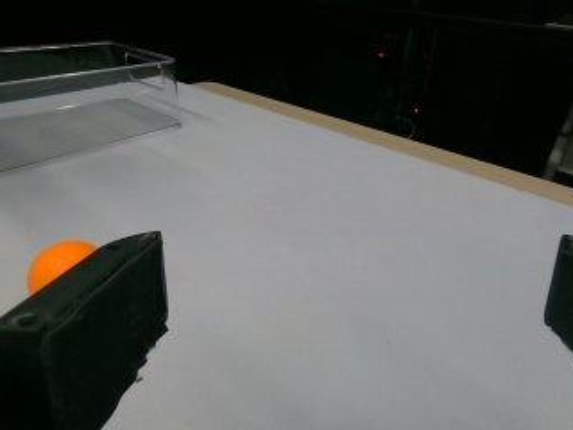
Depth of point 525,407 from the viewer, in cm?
It's roughly 17.3 centimetres from the lens.

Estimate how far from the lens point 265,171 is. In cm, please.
Around 38.3 centimetres.

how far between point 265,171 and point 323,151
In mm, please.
Around 80 millimetres.

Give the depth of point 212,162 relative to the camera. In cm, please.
Close to 40.0 centimetres.

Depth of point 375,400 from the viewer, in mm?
178 millimetres.

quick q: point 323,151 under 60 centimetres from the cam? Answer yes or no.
yes

